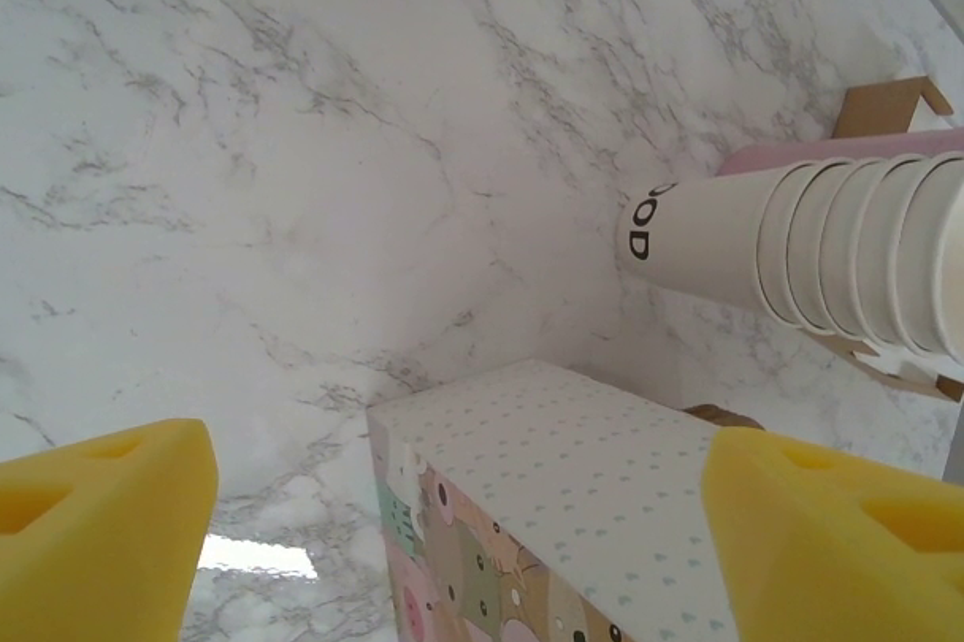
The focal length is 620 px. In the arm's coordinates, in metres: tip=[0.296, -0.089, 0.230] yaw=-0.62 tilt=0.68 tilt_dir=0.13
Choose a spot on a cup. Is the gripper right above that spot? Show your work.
Cup: pixel (690, 233)
Spot straight below the gripper: (219, 299)
Offset right in the image ≈ 0.238 m
Offset up in the image ≈ 0.031 m
Image right, in the arm's axes = (cos(yaw), sin(yaw)) = (cos(-0.62), sin(-0.62)) = (0.814, -0.581)
Image up, in the arm's axes = (-sin(yaw), cos(yaw)) = (0.581, 0.814)
Move = offset right × image right + offset up × image up = 0.238 × (0.814, -0.581) + 0.031 × (0.581, 0.814) = (0.212, -0.113) m
Target = tip + move = (0.296, -0.089) + (0.212, -0.113) = (0.508, -0.202) m
Distance to move = √(0.212² + (-0.113)²) = 0.240 m
Lined up (within 0.02 m)? 0.240 ≥ 0.02, so no
